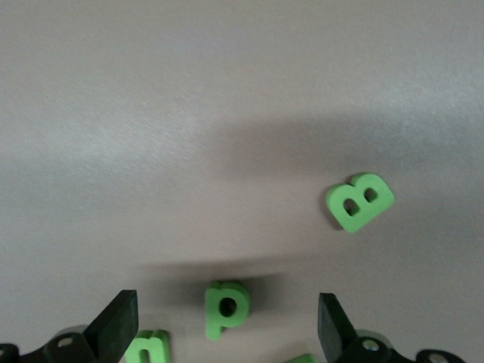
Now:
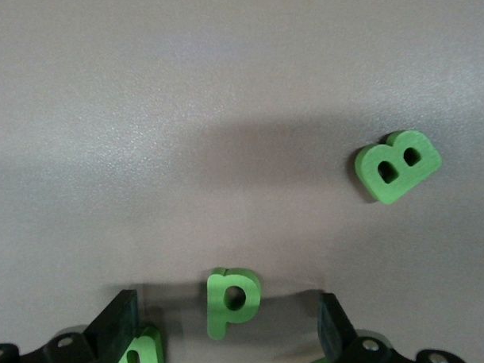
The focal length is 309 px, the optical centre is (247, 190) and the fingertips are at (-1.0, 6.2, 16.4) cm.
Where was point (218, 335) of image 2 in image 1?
[214, 336]
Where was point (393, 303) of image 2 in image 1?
[358, 310]
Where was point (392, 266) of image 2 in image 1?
[357, 281]
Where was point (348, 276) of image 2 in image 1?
[321, 289]
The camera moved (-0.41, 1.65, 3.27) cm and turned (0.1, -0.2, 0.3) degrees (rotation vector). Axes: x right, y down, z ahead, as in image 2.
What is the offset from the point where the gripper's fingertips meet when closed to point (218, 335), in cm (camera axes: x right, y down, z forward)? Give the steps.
In image 1: (214, 336)
Lens distortion: small
With the camera's turn undone = (214, 336) rotated by (-0.1, 0.2, -0.3) degrees = (216, 337)
Shift in x = 216 − 218 = -2 px, too small to triangulate
Estimated depth ≈ 14.5 cm
Right of the camera = (x − centre x) × depth ÷ focal length = (218 − 247) × 14.5 ÷ 309 = -1.4 cm
Down from the camera = (y − centre y) × depth ÷ focal length = (335 − 190) × 14.5 ÷ 309 = 6.8 cm
Offset = (right, down, depth) − fingertips = (-1.4, 6.8, 14.5) − (-1.0, 6.2, 16.4) = (-0.4, 0.6, -1.9) cm
If I closed now, would that point be between the fingertips? yes
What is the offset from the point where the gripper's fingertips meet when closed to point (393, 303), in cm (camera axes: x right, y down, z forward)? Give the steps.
In image 1: (358, 310)
Lens distortion: small
With the camera's turn undone = (358, 310) rotated by (-0.1, 0.2, -0.3) degrees = (360, 310)
Shift in x = 360 − 393 = -33 px
Pixels from centre = 360 − 247 = 113 px
Depth = (focal length × move right − pixels from centre × move ahead) ÷ shift = (309 × (-0.41) − 113 × 3.27) ÷ (-33) = (-126.69 − 369.51) ÷ (-33) = -496.2 ÷ (-33) = 15.0 cm
Right of the camera = (x − centre x) × depth ÷ focal length = (393 − 247) × 15.0 ÷ 309 = 7.1 cm
Down from the camera = (y − centre y) × depth ÷ focal length = (303 − 190) × 15.0 ÷ 309 = 5.5 cm
Offset = (right, down, depth) − fingertips = (7.1, 5.5, 15.0) − (-1.0, 6.2, 16.4) = (8.1, -0.7, -1.4) cm
If I closed now, would that point be between the fingertips? no
